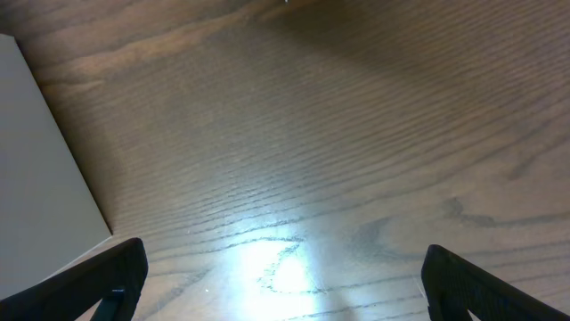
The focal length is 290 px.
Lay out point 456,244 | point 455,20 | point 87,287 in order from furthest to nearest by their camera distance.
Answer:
point 456,244, point 455,20, point 87,287

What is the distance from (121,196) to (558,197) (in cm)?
36.1

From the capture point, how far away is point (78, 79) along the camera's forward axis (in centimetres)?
23.8

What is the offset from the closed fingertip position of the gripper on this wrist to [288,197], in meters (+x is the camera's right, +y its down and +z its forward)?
(0.005, -0.003, 0.148)

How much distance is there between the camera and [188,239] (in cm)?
25.5

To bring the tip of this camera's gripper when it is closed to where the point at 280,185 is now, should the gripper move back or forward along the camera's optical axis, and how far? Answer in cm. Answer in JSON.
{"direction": "forward", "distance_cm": 14.6}

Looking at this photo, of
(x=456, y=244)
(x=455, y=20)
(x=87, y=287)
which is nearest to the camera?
(x=87, y=287)

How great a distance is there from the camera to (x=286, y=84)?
228mm

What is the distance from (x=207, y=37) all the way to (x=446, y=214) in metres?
0.239

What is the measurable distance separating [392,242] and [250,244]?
12.0 cm

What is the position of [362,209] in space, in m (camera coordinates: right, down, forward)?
(0.067, 0.041, 0.240)

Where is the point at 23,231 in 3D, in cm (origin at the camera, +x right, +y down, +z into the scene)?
(-16.9, 4.7, 18.7)

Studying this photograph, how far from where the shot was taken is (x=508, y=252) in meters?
0.236

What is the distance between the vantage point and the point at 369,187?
23.6cm

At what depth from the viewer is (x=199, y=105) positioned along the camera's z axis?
235mm

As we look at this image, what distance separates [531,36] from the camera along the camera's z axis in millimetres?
209

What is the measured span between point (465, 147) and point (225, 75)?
0.647 feet

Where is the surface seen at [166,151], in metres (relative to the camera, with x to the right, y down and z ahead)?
(-0.098, -0.007, 0.243)

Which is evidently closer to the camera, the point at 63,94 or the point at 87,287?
the point at 87,287

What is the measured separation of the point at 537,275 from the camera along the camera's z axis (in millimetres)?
237

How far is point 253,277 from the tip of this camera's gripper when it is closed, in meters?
0.178

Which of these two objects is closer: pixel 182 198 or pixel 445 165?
pixel 445 165

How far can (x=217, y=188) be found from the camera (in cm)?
24.5

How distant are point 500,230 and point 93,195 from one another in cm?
34.7

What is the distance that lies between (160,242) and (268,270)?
0.099 metres

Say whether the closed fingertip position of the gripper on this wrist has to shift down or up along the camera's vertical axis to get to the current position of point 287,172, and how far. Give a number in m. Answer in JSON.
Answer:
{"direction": "up", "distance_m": 0.024}

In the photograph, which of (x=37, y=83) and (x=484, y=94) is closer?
(x=484, y=94)
